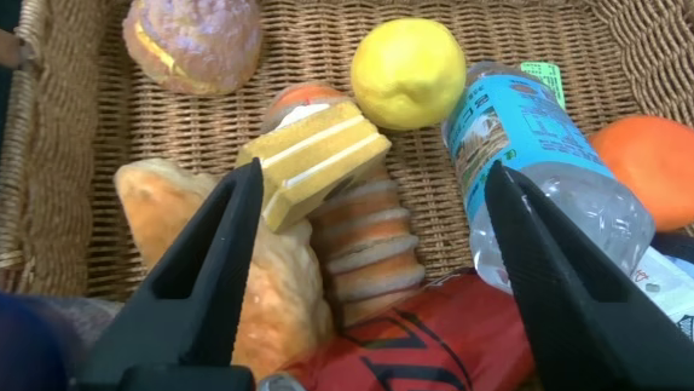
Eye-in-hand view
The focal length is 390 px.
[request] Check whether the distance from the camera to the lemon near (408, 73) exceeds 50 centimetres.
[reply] No.
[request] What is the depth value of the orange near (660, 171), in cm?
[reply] 22.2
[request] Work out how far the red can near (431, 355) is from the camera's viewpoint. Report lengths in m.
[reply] 0.142
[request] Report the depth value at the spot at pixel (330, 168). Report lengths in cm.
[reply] 17.3
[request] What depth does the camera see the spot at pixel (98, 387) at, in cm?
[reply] 6.0
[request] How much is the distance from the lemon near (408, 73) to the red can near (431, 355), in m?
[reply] 0.136
